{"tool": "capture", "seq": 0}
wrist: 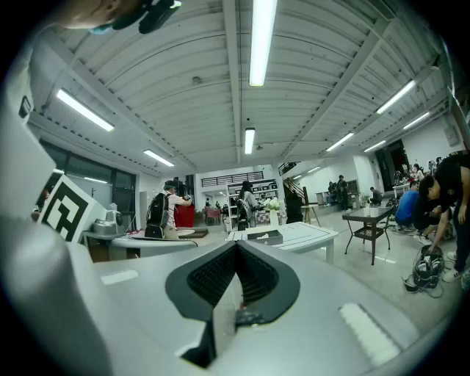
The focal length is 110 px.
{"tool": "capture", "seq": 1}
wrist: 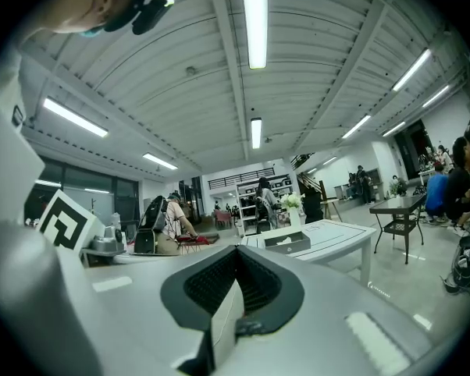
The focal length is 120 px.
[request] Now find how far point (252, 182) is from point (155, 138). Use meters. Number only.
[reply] 3.01
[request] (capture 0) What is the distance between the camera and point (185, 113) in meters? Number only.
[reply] 1.78
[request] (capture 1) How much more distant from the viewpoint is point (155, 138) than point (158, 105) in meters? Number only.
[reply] 0.73
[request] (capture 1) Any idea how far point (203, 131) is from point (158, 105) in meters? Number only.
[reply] 1.15
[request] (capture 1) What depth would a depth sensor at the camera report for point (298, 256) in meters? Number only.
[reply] 0.47
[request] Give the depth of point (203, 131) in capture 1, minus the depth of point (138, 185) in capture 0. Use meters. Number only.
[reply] -0.84
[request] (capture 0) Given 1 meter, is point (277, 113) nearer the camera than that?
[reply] no
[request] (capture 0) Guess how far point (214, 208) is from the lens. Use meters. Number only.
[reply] 4.40
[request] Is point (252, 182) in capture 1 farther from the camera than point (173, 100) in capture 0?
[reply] yes
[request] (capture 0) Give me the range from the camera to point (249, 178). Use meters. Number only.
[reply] 4.17
